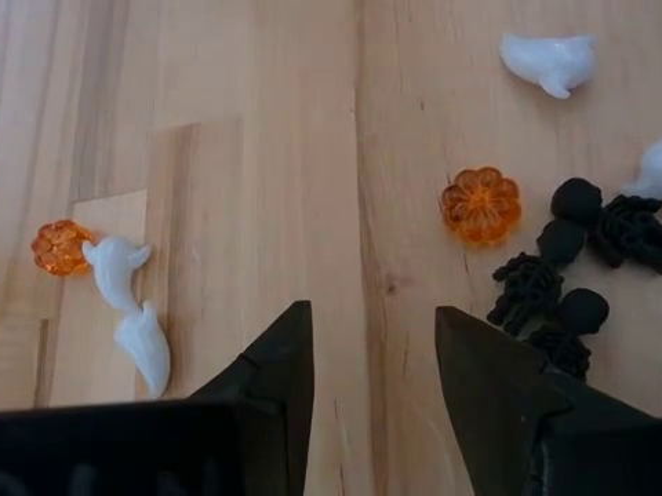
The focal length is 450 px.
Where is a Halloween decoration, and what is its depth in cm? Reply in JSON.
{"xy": [563, 248], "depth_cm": 11.9}
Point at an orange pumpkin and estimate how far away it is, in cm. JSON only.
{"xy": [480, 205], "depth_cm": 13.0}
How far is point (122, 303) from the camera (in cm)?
17.1
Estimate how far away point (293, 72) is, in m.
0.173
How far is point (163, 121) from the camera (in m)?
0.190
